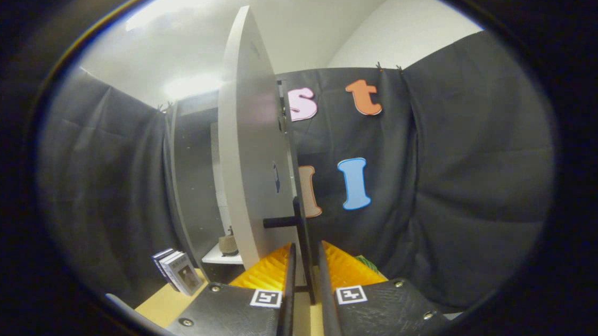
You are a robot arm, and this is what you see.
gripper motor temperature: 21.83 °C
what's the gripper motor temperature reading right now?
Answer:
21.83 °c
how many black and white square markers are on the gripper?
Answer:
two of them
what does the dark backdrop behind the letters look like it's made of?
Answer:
it looks like it's made of black fabric.
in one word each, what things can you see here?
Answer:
door, letters, curtain, gripper, handle
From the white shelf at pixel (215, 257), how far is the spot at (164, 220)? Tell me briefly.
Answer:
The distance is about 66.1 cm.
